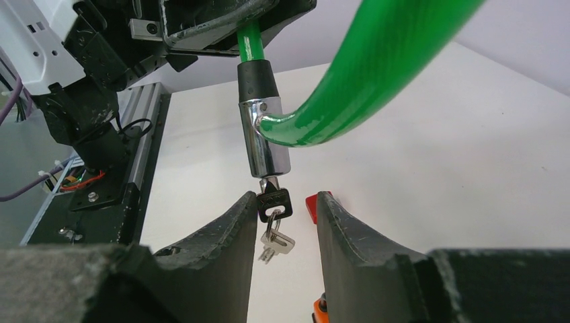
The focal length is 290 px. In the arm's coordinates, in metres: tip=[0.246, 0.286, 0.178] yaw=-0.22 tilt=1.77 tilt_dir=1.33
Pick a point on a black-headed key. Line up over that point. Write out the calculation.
Black-headed key: at (274, 204)
Going straight down, the gripper lands at: (286, 196)
Offset right in the picture ≈ -0.005 m
Offset up in the picture ≈ -0.008 m
Picture right, in the arm's axes = (cos(yaw), sin(yaw)) = (cos(-0.22), sin(-0.22)) = (0.976, -0.218)
Picture up, in the arm's axes = (-sin(yaw), cos(yaw)) = (0.218, 0.976)
Move = offset right × picture right + offset up × picture up = -0.005 × (0.976, -0.218) + (-0.008) × (0.218, 0.976) = (-0.007, -0.007) m
Target = tip + move = (0.246, 0.286) + (-0.007, -0.007) = (0.239, 0.279) m
Distance to move = √((-0.007)² + (-0.007)²) = 0.010 m
Lined up to begin with (within 0.02 m)? 0.010 < 0.02, so yes
